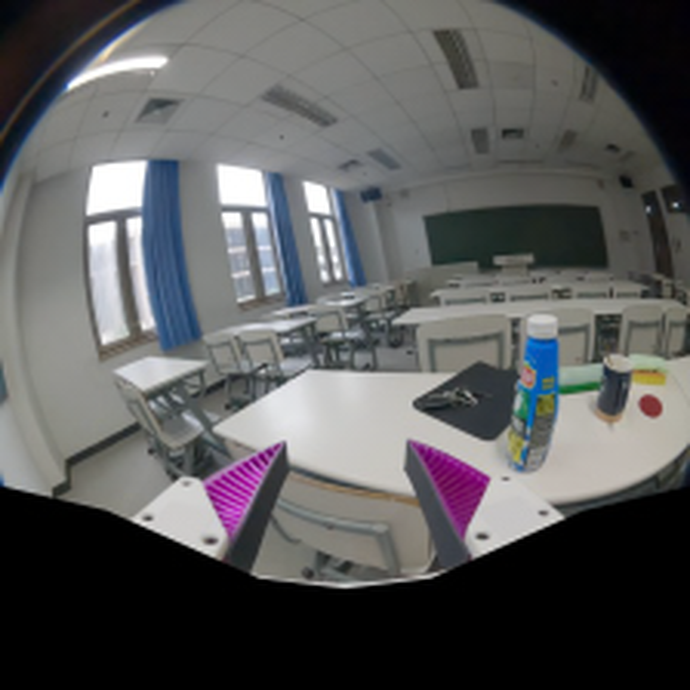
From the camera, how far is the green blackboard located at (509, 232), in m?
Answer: Approximately 4.60 meters
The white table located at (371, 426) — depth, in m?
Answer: Approximately 0.51 meters
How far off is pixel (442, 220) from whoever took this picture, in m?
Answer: Approximately 5.21 meters
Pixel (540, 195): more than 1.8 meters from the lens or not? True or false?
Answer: True
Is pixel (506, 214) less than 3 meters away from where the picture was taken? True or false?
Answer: False
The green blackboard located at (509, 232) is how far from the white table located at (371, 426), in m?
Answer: Approximately 5.92 meters
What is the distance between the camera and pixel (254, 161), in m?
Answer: Approximately 3.12 meters
